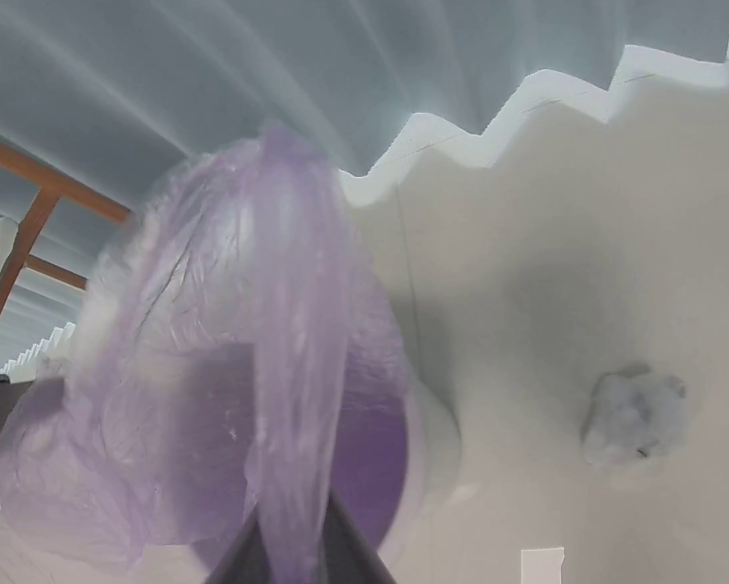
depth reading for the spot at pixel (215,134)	19.8 inches
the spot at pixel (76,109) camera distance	15.8 inches
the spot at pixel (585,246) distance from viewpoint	16.0 inches
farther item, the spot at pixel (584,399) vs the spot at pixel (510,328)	the spot at pixel (510,328)
